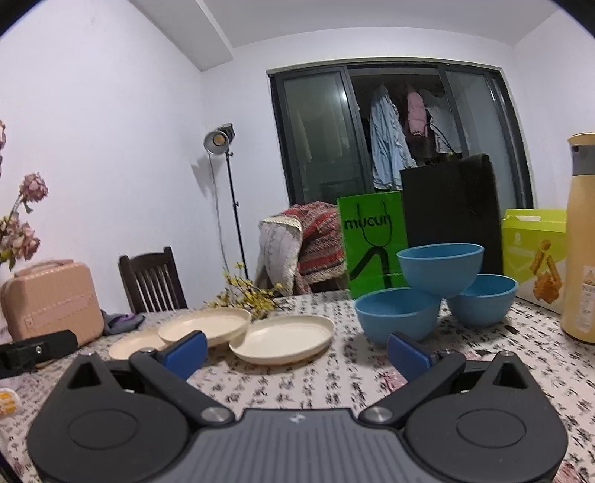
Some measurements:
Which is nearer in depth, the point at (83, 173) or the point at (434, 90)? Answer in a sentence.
I'd say the point at (83, 173).
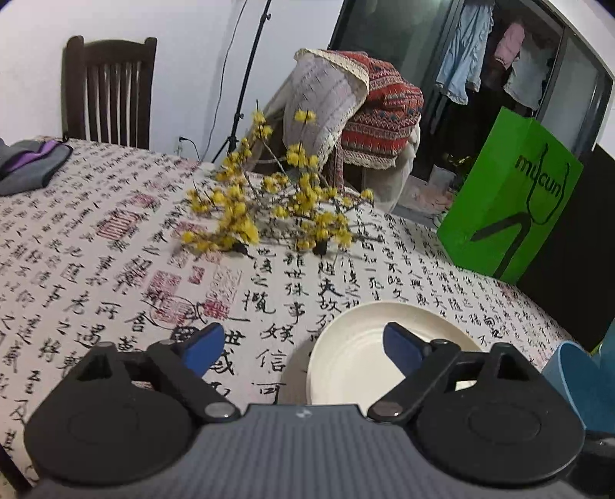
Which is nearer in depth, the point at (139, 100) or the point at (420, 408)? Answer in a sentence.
I'd say the point at (420, 408).
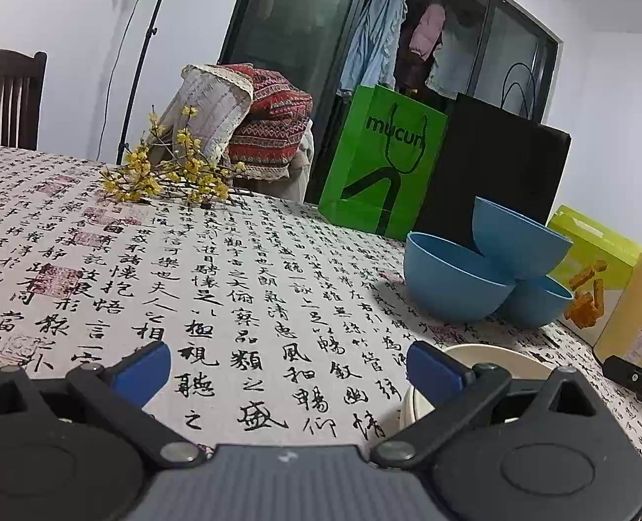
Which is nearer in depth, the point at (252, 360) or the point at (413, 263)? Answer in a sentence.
I'd say the point at (252, 360).
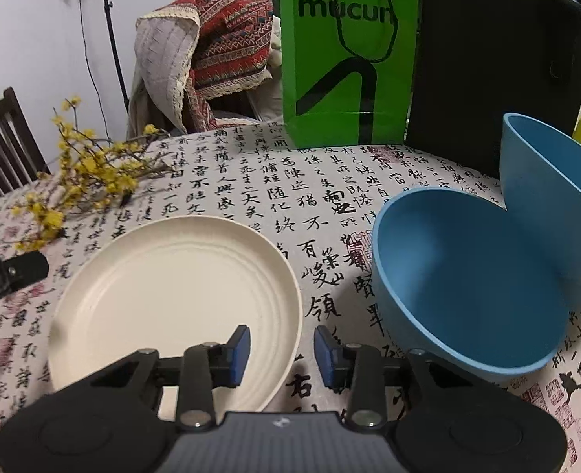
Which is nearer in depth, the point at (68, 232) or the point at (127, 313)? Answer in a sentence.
I'd say the point at (127, 313).
